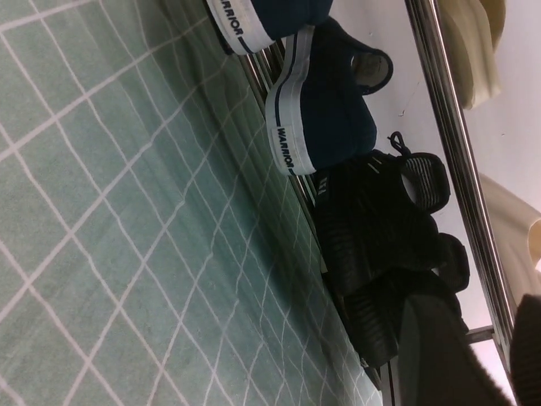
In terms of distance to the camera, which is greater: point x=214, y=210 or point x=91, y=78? Point x=214, y=210
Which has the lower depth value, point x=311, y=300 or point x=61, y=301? Point x=61, y=301
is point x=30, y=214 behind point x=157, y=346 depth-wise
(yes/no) No
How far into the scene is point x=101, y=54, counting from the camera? Approx. 35.1 cm
